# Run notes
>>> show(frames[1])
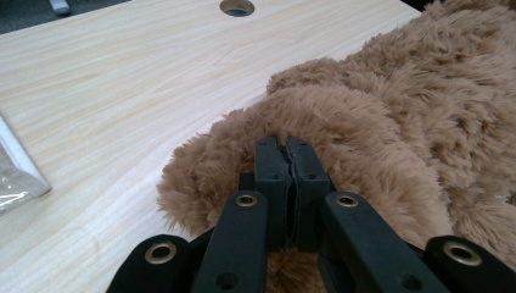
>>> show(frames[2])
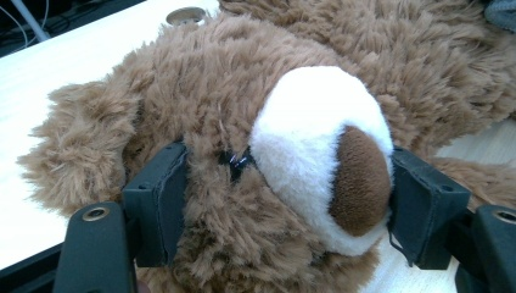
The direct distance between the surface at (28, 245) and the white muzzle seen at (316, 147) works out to 18.5 centimetres.
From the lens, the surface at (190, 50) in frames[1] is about 31.1 centimetres away.
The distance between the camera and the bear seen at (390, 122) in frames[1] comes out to 11.2 centimetres.
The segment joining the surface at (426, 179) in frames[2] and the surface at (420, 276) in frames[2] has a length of 9.6 centimetres.
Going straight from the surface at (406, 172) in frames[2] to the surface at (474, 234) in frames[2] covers 2.3 centimetres.
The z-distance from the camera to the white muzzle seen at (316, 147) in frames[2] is 7.9 centimetres.
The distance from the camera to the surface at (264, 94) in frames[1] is 28.3 centimetres.
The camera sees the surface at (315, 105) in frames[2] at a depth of 8.2 centimetres.
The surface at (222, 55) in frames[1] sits 31.2 centimetres from the camera.
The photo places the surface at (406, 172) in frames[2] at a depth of 7.8 centimetres.
